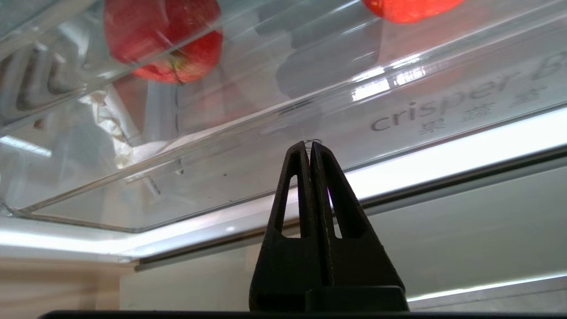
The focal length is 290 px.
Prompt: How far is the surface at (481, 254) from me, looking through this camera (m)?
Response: Approximately 0.169m.

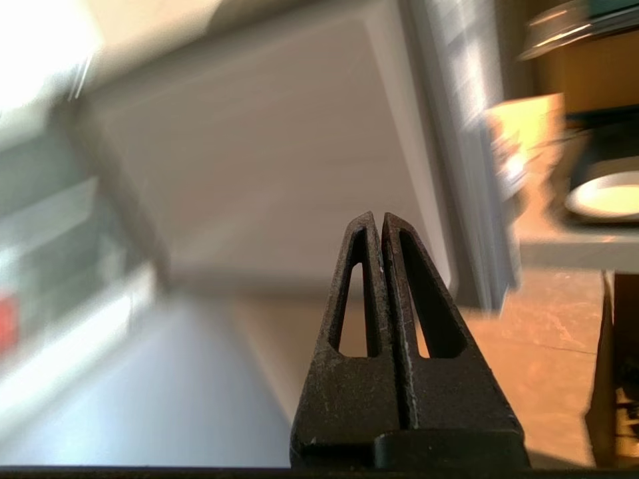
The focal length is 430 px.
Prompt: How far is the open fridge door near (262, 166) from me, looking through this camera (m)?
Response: Approximately 0.483m.

